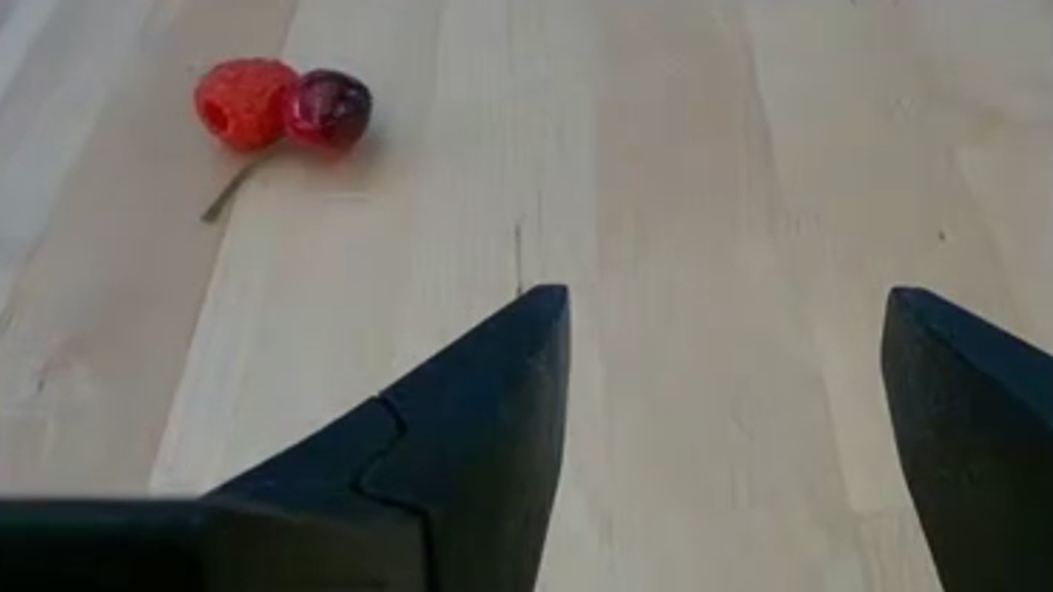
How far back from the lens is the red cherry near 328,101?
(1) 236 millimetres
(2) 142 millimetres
1
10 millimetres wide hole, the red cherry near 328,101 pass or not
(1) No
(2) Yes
1
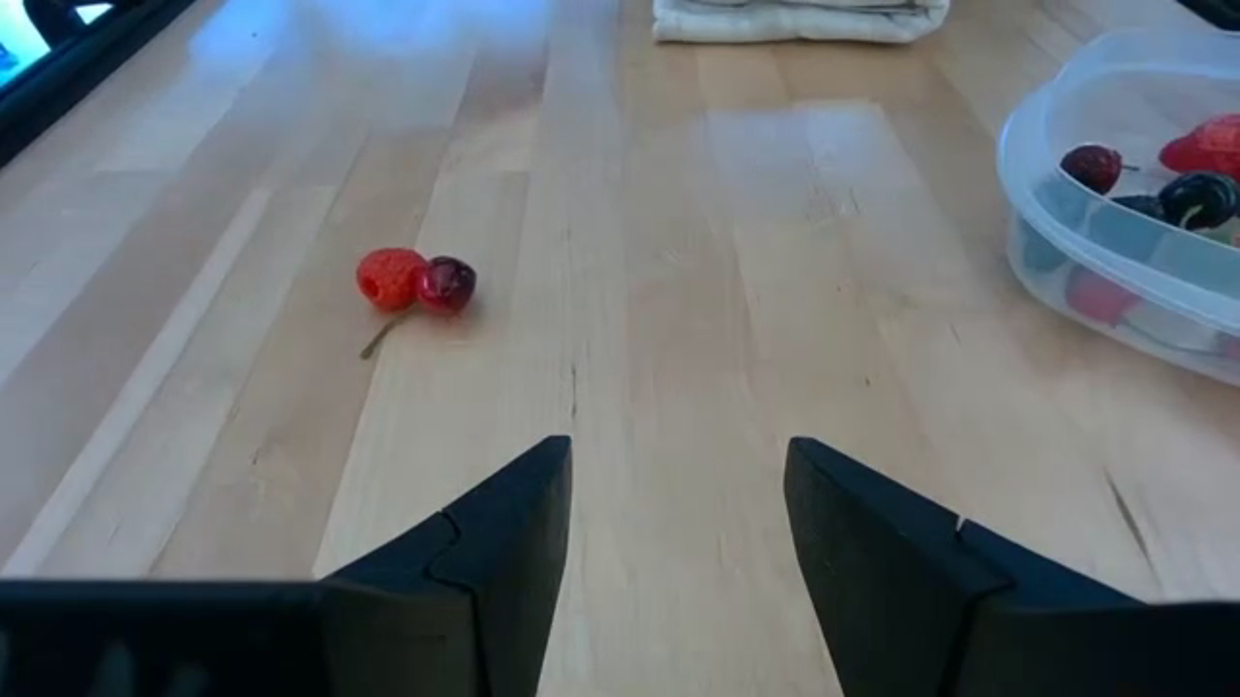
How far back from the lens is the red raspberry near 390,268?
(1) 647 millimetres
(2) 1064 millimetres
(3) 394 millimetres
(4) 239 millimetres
4
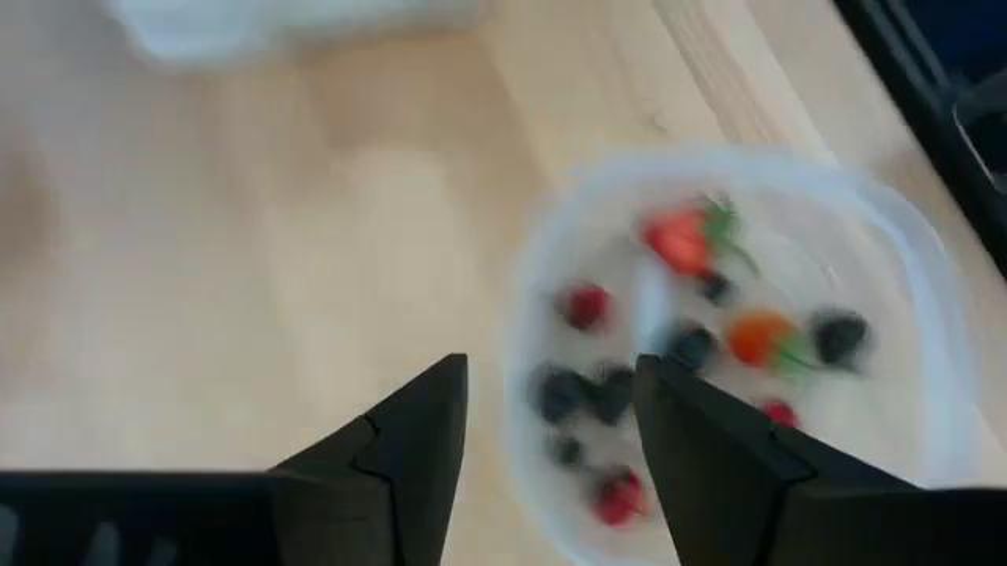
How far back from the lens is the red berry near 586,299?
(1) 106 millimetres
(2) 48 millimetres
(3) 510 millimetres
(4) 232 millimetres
4
